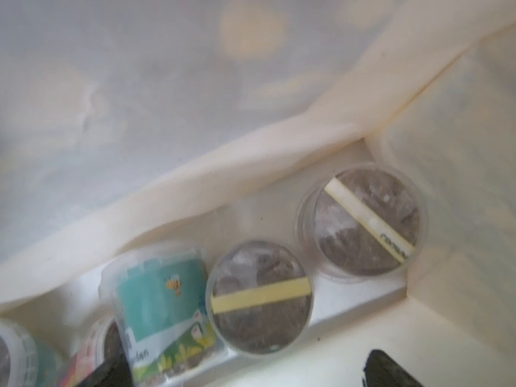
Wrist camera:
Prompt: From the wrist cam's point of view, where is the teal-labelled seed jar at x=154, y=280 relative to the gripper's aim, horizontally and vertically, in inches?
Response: Go 2.0 in to the left and 0.1 in up.

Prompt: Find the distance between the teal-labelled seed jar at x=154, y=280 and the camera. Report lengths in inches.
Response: Approximately 5.3 in.

